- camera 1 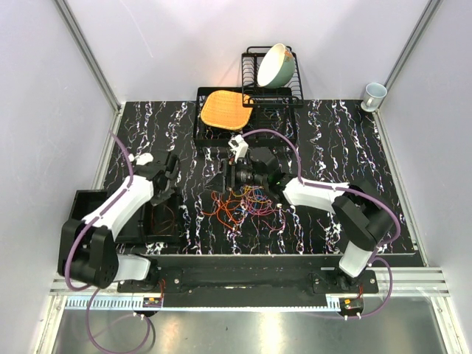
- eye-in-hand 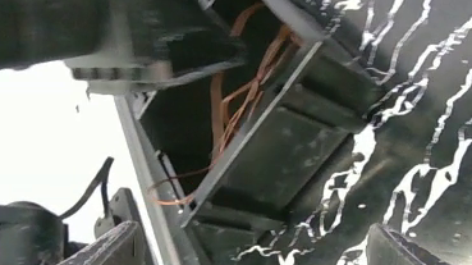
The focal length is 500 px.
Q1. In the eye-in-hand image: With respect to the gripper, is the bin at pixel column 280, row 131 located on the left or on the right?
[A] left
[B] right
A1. B

